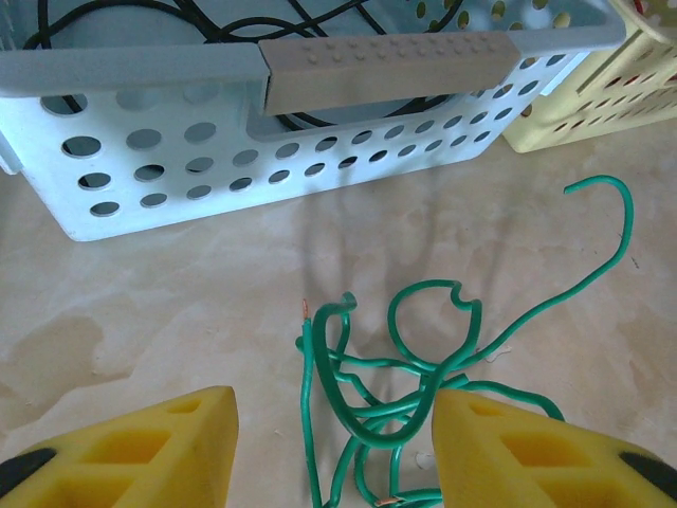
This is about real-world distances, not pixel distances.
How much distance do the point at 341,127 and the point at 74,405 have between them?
0.120 meters

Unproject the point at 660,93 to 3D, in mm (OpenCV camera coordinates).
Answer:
(185, -92, 232)

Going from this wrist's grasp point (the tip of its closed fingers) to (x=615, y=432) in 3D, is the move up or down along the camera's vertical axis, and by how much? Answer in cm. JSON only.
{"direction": "down", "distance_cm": 3.8}

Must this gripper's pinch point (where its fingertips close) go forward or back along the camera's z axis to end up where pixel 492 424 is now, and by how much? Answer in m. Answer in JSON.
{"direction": "back", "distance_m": 0.021}

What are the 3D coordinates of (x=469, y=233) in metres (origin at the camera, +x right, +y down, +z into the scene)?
(0.065, -0.011, 0.197)

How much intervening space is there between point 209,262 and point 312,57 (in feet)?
0.287

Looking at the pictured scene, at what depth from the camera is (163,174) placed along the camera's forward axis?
0.124m

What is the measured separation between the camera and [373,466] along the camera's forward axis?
0.457 ft

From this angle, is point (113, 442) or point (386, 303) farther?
point (386, 303)

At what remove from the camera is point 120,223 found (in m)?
0.139

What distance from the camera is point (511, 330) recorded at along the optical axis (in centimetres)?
17.6

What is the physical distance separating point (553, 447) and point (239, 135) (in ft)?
0.349

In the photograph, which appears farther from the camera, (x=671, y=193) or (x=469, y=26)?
(x=671, y=193)

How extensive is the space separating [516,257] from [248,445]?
5.73 inches

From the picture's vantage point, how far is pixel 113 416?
0.125m

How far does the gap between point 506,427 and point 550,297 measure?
5.54 inches

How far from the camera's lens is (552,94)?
0.197m

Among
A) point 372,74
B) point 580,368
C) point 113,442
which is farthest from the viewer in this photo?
point 580,368

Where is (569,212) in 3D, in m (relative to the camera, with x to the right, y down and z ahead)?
(0.129, -0.024, 0.223)

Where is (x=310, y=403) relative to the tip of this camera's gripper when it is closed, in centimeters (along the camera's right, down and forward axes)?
(-0.8, 1.6, 4.9)

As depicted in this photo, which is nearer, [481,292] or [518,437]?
[518,437]

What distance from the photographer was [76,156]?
0.347ft

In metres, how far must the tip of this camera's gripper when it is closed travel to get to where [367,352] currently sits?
0.064

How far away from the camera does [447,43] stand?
0.112 meters

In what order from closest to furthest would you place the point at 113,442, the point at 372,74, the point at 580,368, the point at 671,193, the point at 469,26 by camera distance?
the point at 113,442, the point at 372,74, the point at 580,368, the point at 469,26, the point at 671,193

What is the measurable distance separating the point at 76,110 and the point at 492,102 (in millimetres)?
145

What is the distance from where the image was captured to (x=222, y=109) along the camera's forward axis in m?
0.108
